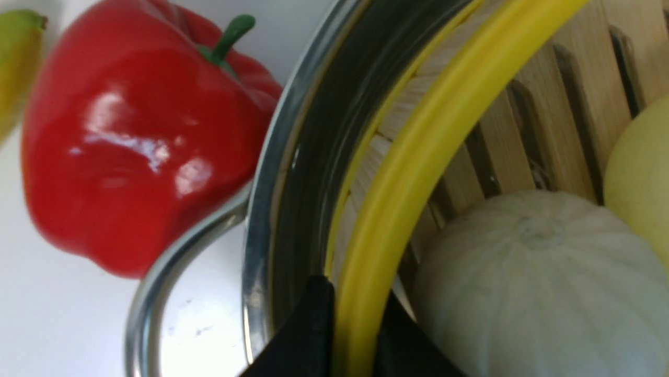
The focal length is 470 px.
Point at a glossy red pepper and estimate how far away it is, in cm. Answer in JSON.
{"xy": [131, 142], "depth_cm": 12.7}
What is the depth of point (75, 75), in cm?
12.6
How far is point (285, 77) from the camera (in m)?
0.199
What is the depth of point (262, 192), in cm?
12.7
